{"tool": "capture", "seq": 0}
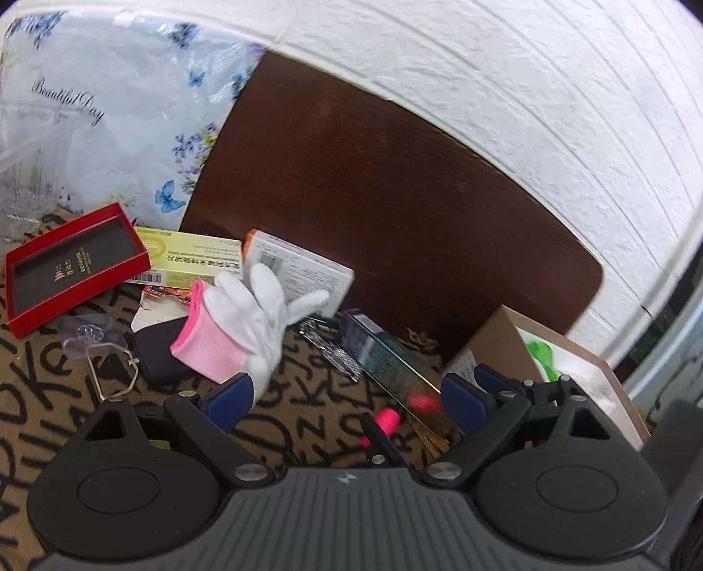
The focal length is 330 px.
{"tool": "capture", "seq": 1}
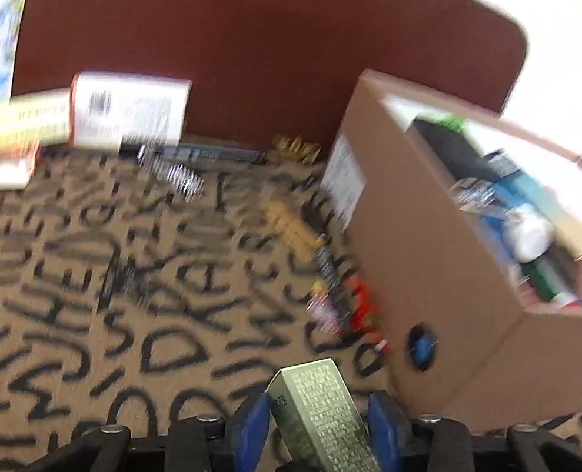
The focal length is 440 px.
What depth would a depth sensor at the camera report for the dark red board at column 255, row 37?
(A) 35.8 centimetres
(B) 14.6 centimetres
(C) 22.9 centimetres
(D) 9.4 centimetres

A

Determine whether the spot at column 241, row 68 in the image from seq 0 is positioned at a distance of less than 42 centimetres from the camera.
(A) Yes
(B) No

A

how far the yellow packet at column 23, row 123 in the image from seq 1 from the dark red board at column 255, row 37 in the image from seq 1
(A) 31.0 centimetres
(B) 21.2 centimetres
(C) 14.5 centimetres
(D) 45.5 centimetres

B

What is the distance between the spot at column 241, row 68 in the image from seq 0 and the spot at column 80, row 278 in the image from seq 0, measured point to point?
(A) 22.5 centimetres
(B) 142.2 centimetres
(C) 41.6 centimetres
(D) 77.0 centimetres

A

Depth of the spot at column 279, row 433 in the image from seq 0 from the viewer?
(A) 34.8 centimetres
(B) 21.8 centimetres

B

